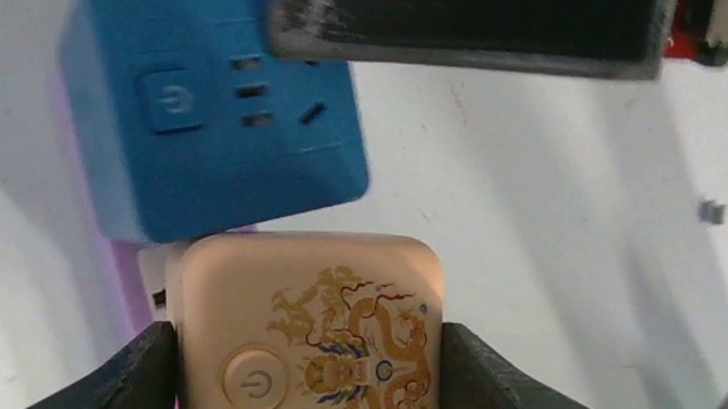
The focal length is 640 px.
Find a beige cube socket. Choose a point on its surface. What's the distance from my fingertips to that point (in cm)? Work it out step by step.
Where the fingertips would meet: pixel (312, 339), depth ≈ 14.9 cm
Beige cube socket: pixel (302, 310), depth ≈ 13.0 cm
Ahead = object depth - fingertip depth = 13.0 - 14.9 = -1.9 cm
Right of the fingertips ≈ -0.2 cm
Down from the fingertips ≈ -0.8 cm
Distance = √(ahead² + right² + down²) = √((-1.9)² + (-0.2)² + (-0.8)²) = 2.1 cm
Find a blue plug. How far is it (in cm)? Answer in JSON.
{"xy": [219, 128], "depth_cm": 14.2}
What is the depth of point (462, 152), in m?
0.293
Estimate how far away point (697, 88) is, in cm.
37.9
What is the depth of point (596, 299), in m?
0.344
